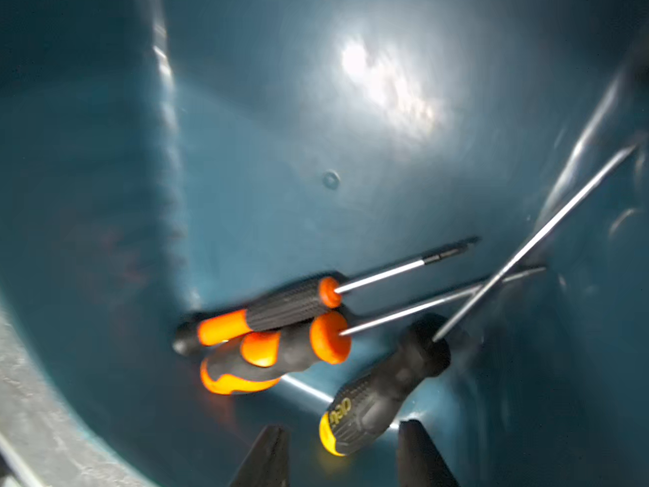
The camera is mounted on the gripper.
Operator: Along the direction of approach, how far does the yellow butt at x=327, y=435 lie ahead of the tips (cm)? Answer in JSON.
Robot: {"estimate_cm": 3.4}
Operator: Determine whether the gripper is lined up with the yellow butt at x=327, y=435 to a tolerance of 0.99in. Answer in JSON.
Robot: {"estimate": false}
